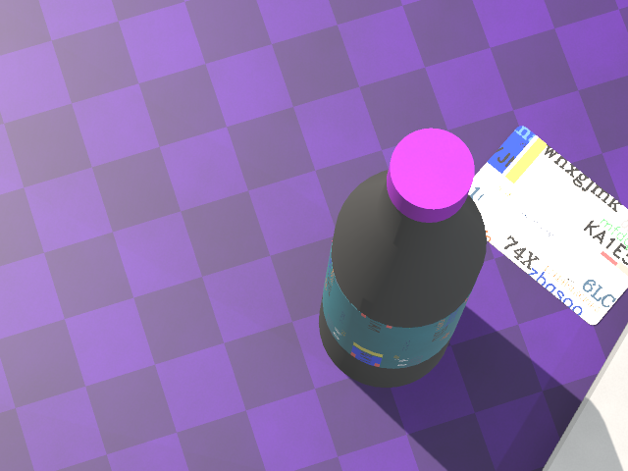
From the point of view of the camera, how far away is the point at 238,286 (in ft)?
3.37

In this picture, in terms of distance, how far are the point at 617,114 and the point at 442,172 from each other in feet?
0.90

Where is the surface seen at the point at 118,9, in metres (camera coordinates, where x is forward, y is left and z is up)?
(1.060, 0.091, 0.105)

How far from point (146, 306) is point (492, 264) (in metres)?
0.16

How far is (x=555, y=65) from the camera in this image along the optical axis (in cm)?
106.1

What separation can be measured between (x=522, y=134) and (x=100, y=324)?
0.698ft

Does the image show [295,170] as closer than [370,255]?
No

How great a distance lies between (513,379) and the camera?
3.345 ft

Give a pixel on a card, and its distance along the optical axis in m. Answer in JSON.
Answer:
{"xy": [554, 224], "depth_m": 1.039}

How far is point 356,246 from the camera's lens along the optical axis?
871 mm

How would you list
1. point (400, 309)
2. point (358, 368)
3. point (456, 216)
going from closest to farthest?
1. point (456, 216)
2. point (400, 309)
3. point (358, 368)

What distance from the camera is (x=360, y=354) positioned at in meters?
0.97

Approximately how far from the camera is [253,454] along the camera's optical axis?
1005 millimetres

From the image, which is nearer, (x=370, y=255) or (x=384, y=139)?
(x=370, y=255)

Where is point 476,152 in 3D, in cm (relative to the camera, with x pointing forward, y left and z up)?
(104.8, -7.5, 3.8)

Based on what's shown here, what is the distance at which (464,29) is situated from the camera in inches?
41.90

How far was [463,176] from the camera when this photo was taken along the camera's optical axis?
0.80m

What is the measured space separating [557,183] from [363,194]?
0.632 ft
